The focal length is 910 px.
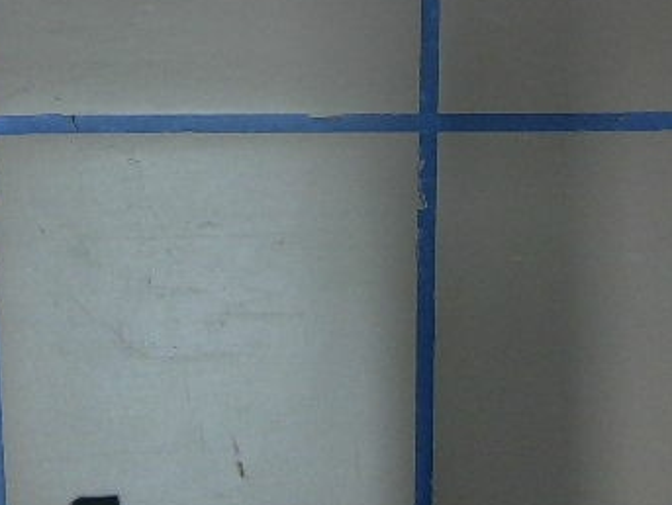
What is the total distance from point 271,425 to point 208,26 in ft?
0.733

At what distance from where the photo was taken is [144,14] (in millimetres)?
473

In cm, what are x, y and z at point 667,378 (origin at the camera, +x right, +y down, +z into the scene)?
(18.3, 7.0, 51.2)

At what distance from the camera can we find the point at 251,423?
51.7 cm

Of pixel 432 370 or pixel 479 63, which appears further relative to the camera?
pixel 432 370

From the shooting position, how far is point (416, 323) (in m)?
0.506

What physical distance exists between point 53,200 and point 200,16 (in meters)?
0.128

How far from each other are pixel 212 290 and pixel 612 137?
23.2 cm

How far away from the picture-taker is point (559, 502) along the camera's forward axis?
52.6 centimetres

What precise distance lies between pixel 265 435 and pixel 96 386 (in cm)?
9.8

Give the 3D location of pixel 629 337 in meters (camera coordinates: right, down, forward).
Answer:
(0.162, 0.047, 0.508)

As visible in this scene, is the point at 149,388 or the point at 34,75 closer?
the point at 34,75

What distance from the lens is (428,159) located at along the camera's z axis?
489mm

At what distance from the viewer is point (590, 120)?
1.591 ft

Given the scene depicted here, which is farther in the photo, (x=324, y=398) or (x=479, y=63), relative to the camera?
(x=324, y=398)

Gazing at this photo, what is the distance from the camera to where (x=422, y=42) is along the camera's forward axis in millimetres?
476

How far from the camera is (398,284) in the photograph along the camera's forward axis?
0.502 meters

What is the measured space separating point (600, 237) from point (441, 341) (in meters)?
0.103

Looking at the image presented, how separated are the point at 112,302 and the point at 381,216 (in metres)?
0.156

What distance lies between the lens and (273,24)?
18.68 inches

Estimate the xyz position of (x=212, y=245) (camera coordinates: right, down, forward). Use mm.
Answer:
(-68, -4, 498)
